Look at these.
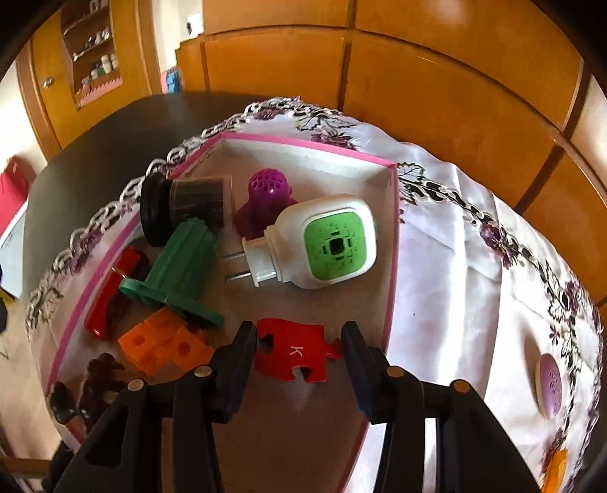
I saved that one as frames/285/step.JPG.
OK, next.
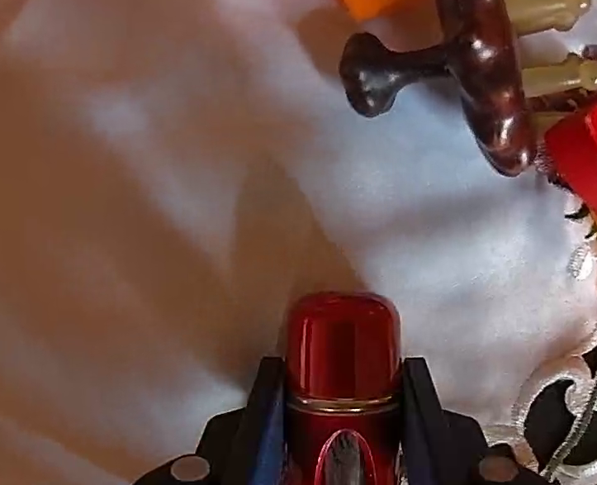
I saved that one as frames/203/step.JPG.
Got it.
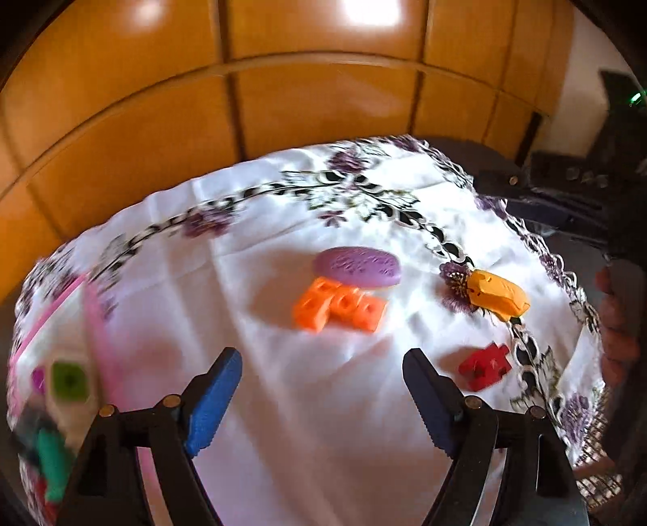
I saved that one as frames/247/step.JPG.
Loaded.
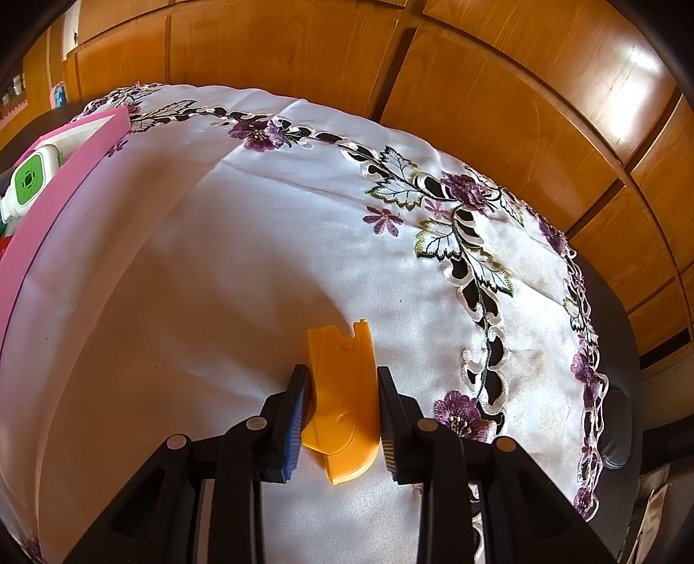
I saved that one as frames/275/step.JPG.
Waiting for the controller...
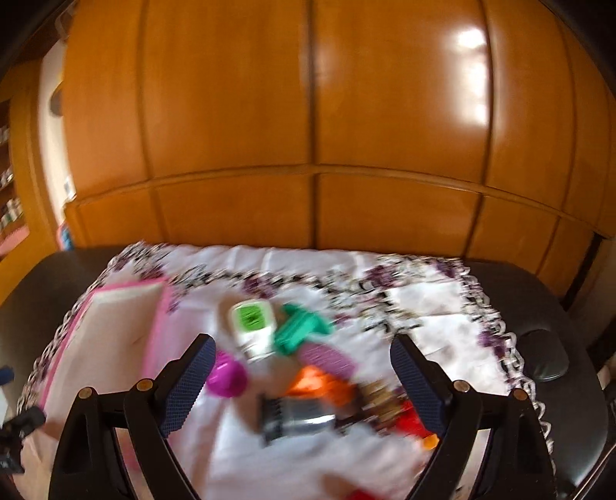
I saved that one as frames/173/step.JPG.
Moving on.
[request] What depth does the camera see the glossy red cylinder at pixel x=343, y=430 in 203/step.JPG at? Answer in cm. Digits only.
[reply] 9.7
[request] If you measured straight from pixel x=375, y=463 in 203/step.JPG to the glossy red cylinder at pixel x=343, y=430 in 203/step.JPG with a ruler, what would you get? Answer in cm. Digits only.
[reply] 1.0
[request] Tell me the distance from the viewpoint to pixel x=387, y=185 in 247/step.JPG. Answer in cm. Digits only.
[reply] 30.5
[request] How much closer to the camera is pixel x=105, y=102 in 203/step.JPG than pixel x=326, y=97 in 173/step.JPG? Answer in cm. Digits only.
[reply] 20.1
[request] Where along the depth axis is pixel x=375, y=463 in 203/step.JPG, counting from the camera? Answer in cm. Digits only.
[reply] 9.6
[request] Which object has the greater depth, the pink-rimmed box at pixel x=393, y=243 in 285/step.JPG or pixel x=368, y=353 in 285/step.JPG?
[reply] pink-rimmed box at pixel x=393, y=243 in 285/step.JPG
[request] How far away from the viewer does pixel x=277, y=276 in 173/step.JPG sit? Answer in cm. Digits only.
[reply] 40.8
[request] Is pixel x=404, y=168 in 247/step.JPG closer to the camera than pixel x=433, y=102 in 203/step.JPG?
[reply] No
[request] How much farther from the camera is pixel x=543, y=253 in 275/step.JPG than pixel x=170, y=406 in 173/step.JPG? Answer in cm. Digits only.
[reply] 16.7
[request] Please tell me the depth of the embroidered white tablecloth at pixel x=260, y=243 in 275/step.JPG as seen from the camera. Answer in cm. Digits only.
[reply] 14.8
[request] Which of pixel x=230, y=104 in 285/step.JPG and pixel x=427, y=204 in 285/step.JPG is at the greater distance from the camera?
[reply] pixel x=230, y=104 in 285/step.JPG
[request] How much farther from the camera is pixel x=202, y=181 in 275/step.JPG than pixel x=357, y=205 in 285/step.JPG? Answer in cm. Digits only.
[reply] 3.5
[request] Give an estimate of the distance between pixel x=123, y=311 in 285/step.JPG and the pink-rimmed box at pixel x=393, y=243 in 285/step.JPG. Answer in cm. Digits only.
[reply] 19.3
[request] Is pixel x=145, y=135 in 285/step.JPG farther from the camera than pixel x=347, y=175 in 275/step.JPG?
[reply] Yes
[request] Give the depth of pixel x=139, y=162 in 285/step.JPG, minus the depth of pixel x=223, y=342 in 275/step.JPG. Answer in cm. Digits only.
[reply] 13.8
